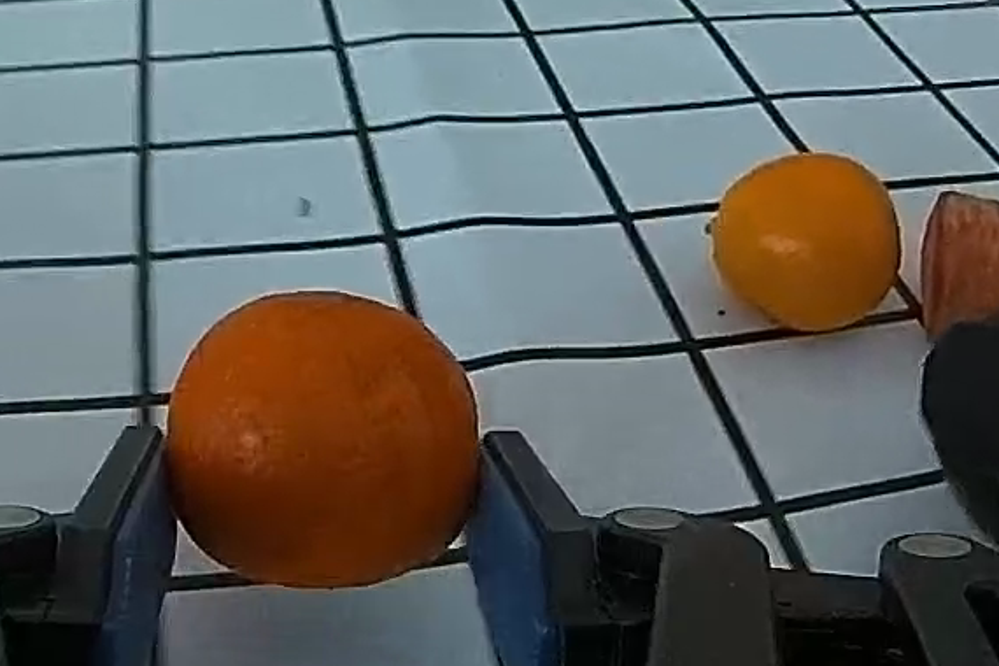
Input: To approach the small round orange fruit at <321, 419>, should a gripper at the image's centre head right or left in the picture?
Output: Left.
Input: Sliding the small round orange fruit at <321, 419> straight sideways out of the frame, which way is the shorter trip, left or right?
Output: Left.
